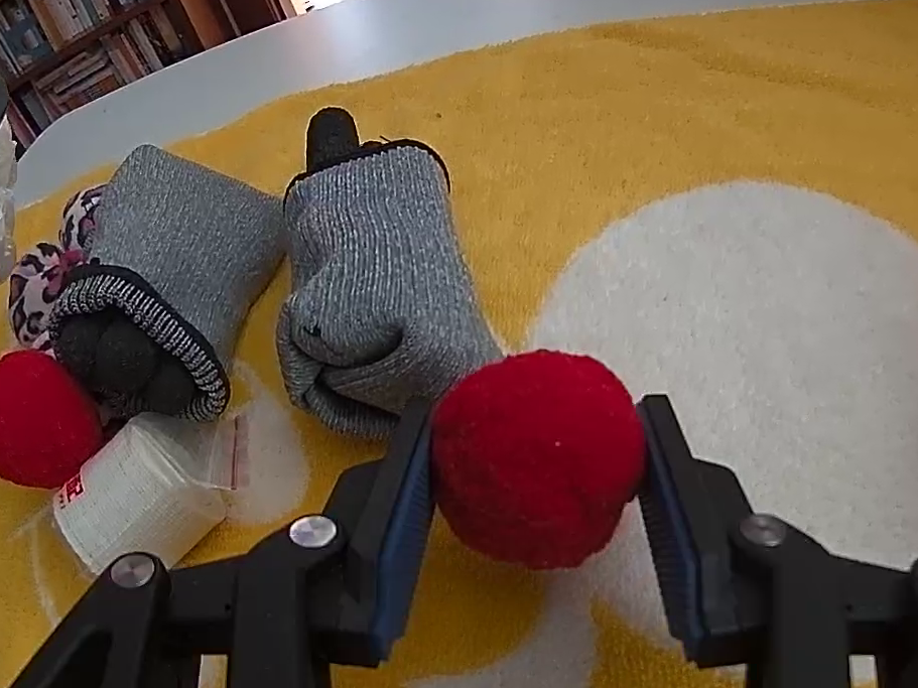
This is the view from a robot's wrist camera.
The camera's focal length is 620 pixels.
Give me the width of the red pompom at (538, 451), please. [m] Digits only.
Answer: 0.037
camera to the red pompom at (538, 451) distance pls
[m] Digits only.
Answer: 0.098
